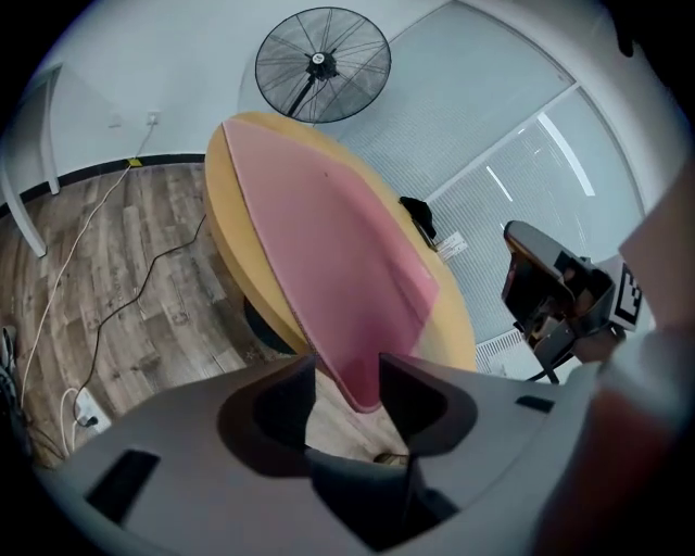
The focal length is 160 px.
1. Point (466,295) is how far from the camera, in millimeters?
925
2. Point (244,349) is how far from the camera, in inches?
24.1
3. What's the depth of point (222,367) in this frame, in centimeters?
51.4
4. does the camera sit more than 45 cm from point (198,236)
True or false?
true
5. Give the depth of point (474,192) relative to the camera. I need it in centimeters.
71.4
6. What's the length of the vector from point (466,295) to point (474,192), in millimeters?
633
